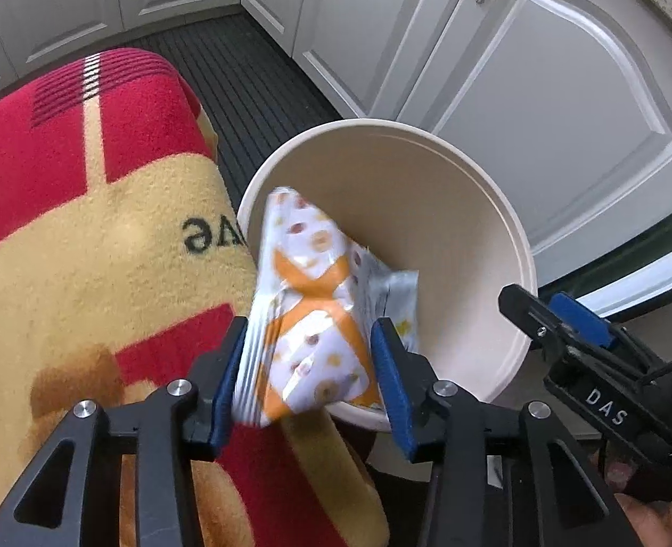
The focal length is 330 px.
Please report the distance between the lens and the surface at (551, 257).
around 476 millimeters
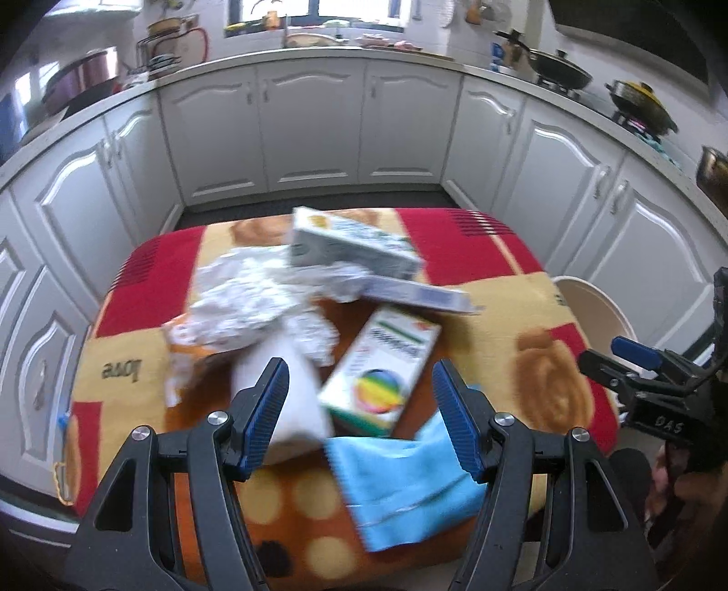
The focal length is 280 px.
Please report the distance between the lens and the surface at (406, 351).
around 206 millimeters
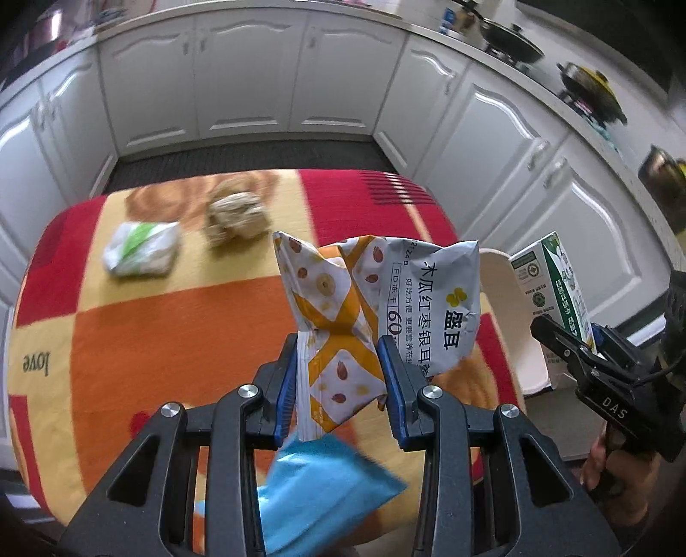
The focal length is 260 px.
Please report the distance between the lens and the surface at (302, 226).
around 266 millimeters
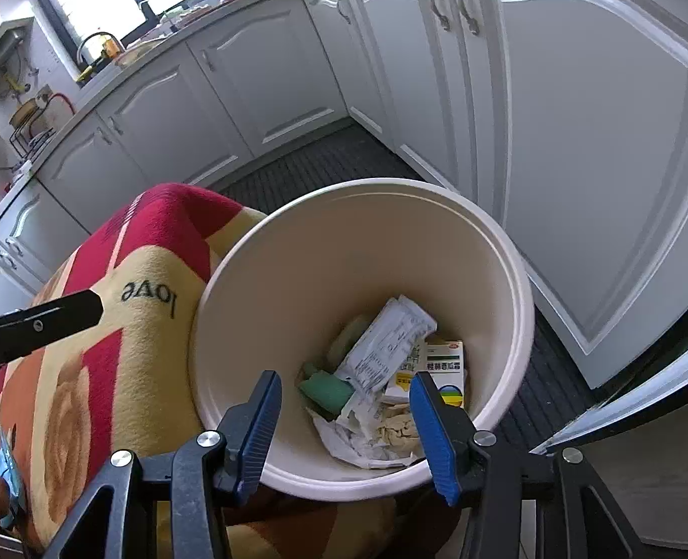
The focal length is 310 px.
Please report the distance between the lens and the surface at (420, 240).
around 299 millimeters
